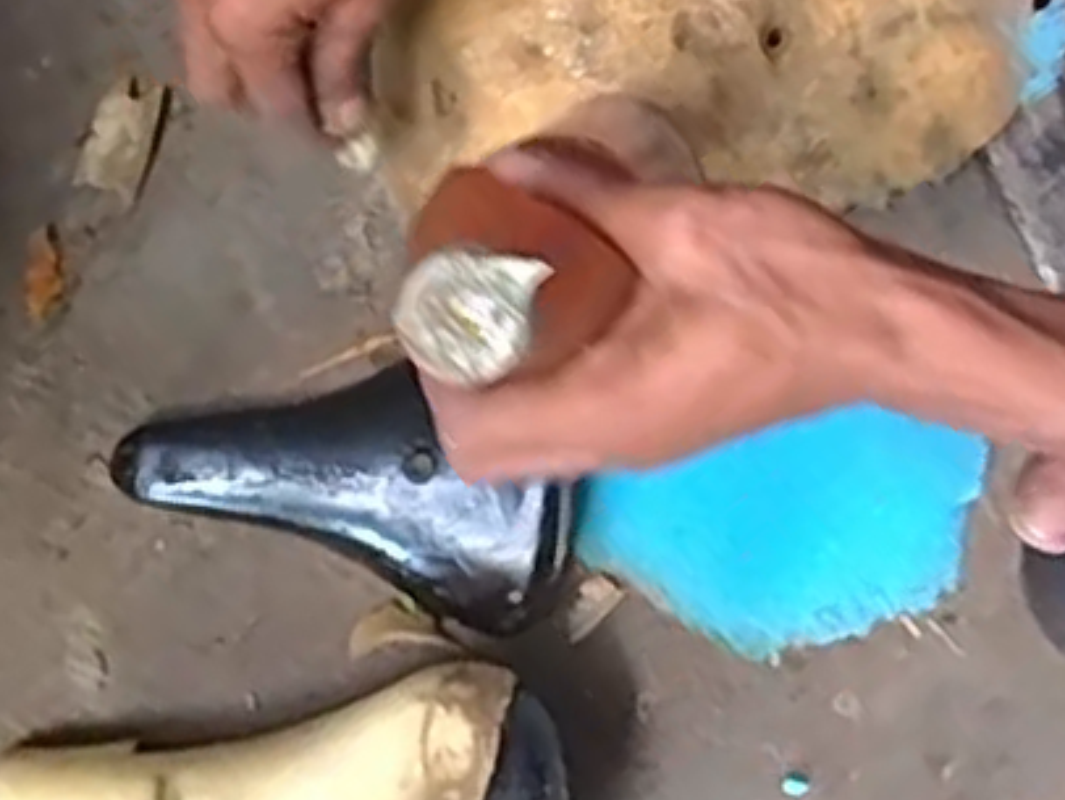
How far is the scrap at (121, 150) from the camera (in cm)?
62.9
